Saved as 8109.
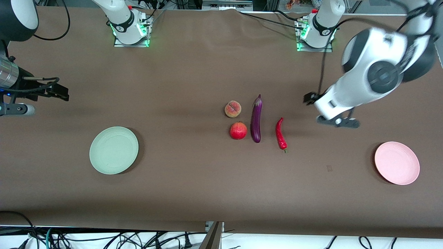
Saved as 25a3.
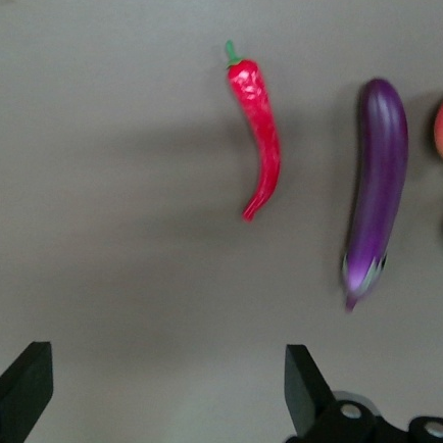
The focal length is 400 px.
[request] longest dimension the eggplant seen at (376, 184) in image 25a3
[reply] 0.216m
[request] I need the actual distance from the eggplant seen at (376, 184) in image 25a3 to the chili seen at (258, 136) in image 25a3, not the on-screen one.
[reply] 0.121m
